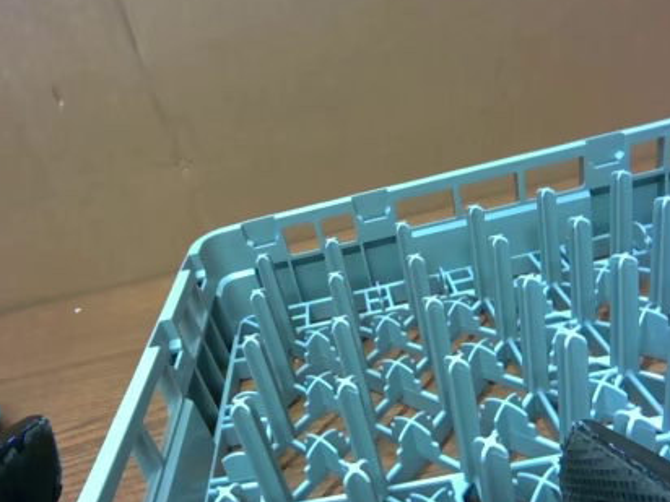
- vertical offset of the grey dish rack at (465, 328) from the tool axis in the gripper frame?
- down: 145 millimeters
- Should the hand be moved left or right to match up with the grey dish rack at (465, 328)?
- right
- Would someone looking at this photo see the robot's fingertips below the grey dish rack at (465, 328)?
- yes
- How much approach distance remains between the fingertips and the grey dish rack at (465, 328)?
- 266 millimeters
